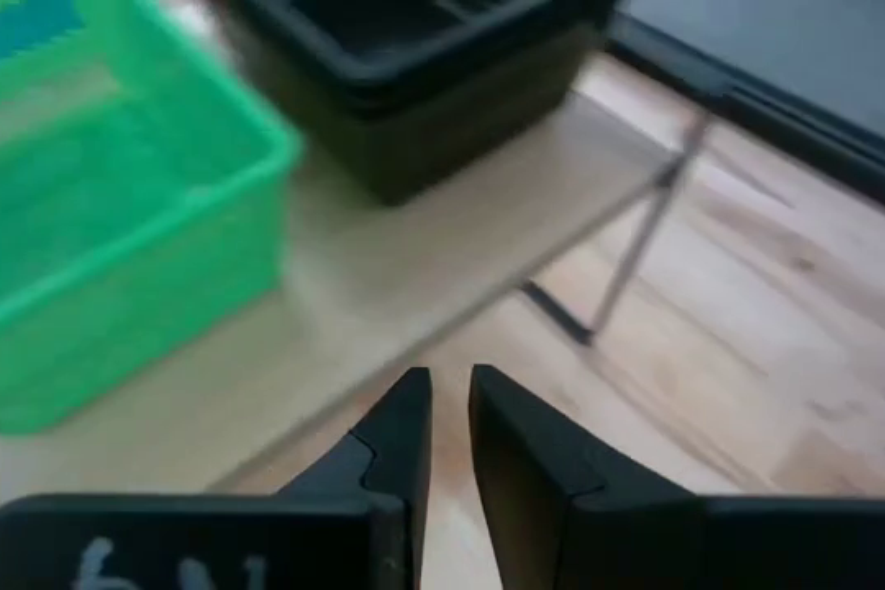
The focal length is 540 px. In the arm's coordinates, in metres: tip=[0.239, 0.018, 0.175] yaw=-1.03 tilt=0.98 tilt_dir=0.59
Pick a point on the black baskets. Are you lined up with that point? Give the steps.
Black baskets: at (413, 59)
Going straight down, the gripper lands at: (447, 560)
Offset right in the picture ≈ -0.006 m
Offset up in the picture ≈ 0.082 m
Picture right, in the arm's axes = (cos(yaw), sin(yaw)) = (cos(-1.03), sin(-1.03)) = (0.515, -0.857)
Picture up, in the arm's axes = (-sin(yaw), cos(yaw)) = (0.857, 0.515)
Move = offset right × picture right + offset up × picture up = -0.006 × (0.515, -0.857) + 0.082 × (0.857, 0.515) = (0.067, 0.047) m
Goal = tip + move = (0.239, 0.018) + (0.067, 0.047) = (0.306, 0.065) m
Length of the move = √(0.067² + 0.047²) = 0.082 m
Lined up (within 0.02 m)? 0.082 ≥ 0.02, so no
